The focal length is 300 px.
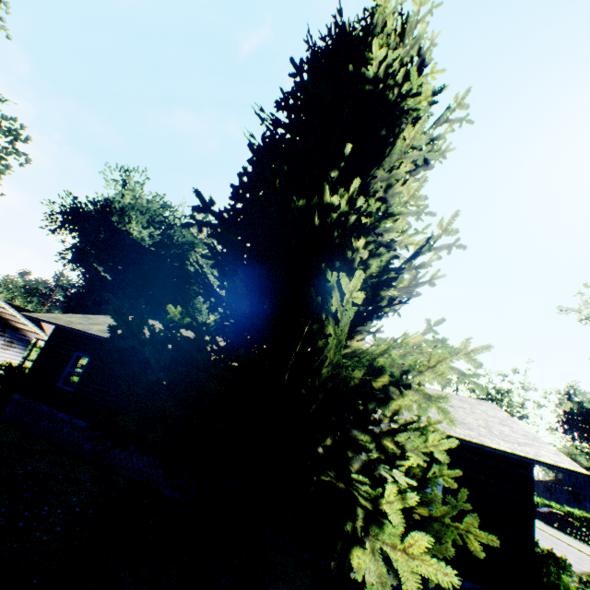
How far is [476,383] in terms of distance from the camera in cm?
611

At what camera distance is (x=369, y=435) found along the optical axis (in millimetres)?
5051

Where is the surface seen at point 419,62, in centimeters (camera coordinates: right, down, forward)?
(439, -818, 1037)

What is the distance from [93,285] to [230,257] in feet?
88.5

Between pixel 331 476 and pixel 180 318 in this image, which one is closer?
pixel 331 476

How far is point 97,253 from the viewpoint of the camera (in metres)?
25.6

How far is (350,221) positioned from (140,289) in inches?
1041

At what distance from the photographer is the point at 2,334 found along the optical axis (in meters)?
18.2

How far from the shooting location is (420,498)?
5301 mm

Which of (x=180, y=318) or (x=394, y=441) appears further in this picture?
(x=180, y=318)

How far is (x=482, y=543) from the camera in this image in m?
8.12

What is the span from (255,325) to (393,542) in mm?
4903

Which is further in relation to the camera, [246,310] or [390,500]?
[246,310]

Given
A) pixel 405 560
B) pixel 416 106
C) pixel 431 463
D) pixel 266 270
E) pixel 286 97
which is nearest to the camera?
pixel 405 560

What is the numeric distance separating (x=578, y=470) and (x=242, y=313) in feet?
30.3

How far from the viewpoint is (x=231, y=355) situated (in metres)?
9.05

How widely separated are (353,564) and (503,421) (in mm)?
9519

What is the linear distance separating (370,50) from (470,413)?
13441 millimetres

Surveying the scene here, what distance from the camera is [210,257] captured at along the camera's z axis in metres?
8.54

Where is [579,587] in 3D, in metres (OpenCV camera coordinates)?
(7.07, 7.28, 7.34)

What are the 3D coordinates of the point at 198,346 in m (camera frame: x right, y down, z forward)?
(-1.64, 0.87, 5.01)

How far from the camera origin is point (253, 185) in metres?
7.21

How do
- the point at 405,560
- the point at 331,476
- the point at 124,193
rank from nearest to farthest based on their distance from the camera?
the point at 405,560
the point at 331,476
the point at 124,193
